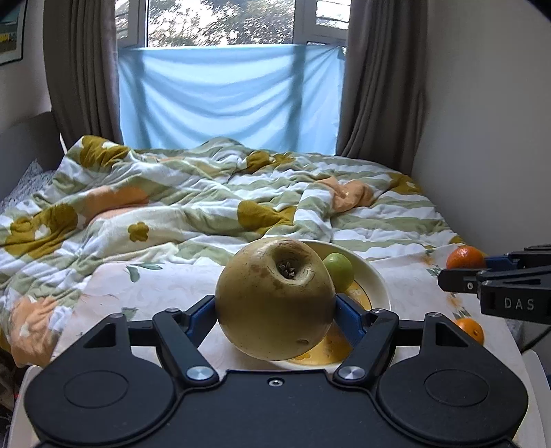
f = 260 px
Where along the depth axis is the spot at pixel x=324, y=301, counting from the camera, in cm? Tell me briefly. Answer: 11.7 cm.
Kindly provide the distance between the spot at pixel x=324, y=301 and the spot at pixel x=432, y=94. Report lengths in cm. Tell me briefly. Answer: The distance is about 133.1 cm.
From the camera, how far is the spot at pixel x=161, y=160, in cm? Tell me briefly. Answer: Around 88.0 cm.
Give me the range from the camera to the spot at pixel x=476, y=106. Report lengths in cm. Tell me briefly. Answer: 66.9 cm or so.
